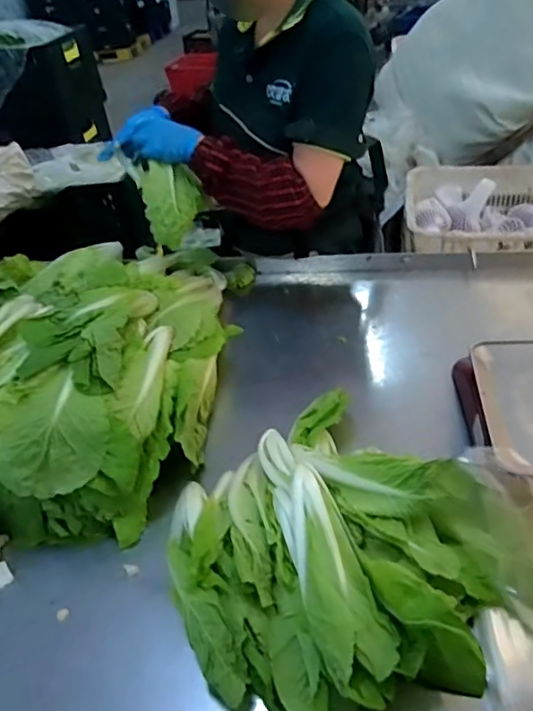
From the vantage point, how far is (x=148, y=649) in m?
0.639

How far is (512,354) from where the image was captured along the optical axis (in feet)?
2.531

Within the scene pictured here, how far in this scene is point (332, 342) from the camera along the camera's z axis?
102.1cm

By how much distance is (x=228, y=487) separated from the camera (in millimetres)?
762

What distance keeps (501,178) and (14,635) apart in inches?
59.72

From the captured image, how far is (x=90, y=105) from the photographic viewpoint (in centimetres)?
212.2

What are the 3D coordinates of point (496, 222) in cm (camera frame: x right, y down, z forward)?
(61.6, -35.6, 146.4)

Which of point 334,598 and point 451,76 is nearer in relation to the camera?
point 334,598

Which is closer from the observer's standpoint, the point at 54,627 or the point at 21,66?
the point at 54,627

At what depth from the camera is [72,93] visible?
6.712 feet

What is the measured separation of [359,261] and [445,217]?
1.328ft

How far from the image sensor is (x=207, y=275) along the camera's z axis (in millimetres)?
1160

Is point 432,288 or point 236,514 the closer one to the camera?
point 236,514

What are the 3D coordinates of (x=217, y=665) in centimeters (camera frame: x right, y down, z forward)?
(-5.1, 32.1, 57.3)

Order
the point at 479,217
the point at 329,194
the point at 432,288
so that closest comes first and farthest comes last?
the point at 329,194 < the point at 432,288 < the point at 479,217

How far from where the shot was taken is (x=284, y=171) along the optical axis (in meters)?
0.946

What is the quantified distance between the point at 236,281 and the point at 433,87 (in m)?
1.219

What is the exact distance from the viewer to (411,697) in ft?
1.868

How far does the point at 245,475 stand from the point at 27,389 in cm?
32.3

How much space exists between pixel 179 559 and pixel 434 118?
5.779ft

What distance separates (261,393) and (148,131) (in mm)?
515

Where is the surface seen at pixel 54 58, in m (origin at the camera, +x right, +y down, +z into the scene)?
(-0.750, -1.049, 1.940)

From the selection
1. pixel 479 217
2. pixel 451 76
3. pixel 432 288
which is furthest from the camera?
pixel 451 76
